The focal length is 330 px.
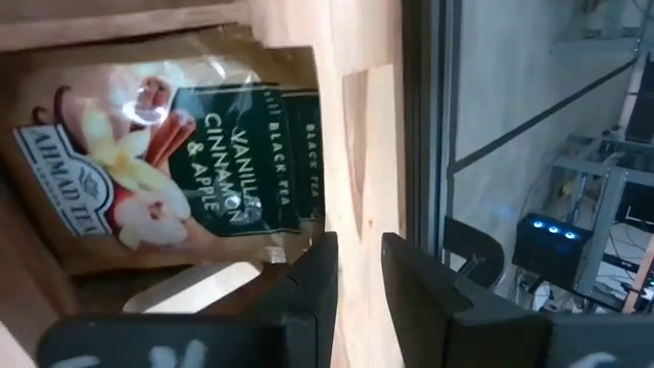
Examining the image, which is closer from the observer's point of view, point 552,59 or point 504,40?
point 504,40

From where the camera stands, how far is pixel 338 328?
0.773ft

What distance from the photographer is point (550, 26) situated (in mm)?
2191

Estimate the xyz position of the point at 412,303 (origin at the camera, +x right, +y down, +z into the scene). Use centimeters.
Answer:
(2.0, 2.8, 7.8)

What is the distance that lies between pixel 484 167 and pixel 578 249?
1.200 m

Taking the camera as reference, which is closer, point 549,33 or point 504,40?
point 504,40

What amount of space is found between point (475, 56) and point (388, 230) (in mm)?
1841

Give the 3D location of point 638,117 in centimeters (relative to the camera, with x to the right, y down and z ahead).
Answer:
(325.9, -71.4, 346.8)

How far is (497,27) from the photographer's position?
71.07 inches

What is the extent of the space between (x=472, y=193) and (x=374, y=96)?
7.199 ft

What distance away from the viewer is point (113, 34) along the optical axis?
73 mm

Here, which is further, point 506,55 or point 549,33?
point 549,33

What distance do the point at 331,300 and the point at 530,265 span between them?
344.1 centimetres

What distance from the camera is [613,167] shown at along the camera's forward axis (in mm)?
2555

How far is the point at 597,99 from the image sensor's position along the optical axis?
318.8cm

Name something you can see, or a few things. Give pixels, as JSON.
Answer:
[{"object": "pale vanilla tea sachet", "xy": [153, 175]}]

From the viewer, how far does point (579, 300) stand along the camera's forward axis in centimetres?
315.8

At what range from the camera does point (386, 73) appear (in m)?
0.192
